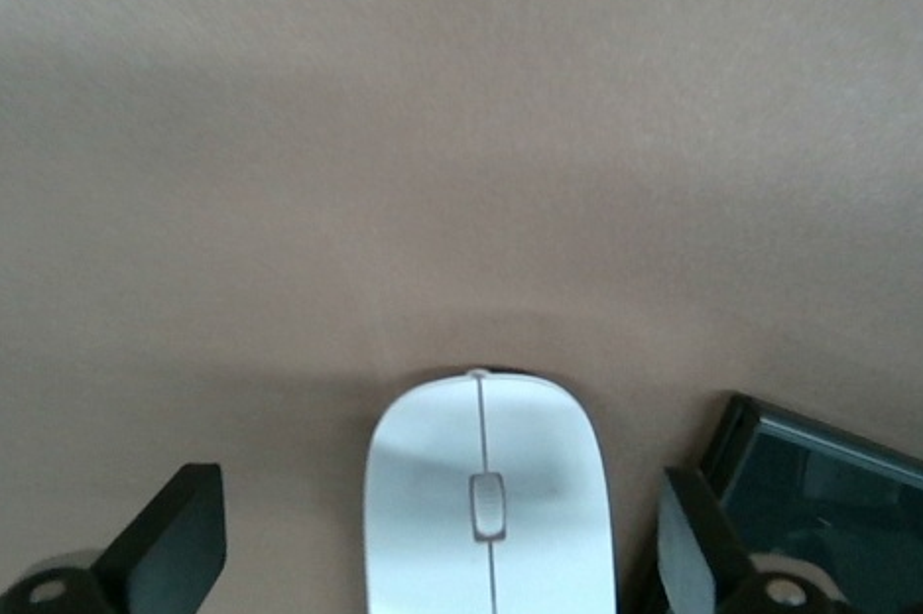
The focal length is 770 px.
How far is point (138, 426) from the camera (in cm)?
18.3
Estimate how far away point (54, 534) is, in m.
0.19
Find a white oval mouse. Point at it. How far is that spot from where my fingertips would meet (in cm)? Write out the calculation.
Where the fingertips would meet: at (442, 519), depth ≈ 16.4 cm
White oval mouse: at (491, 567), depth ≈ 17.0 cm
Ahead = object depth − fingertip depth = 17.0 − 16.4 = 0.6 cm
Right of the fingertips ≈ 1.0 cm
Down from the fingertips ≈ 1.3 cm
Total distance = √(ahead² + right² + down²) = √(0.6² + 1.0² + 1.3²) = 1.7 cm
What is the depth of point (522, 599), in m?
0.17
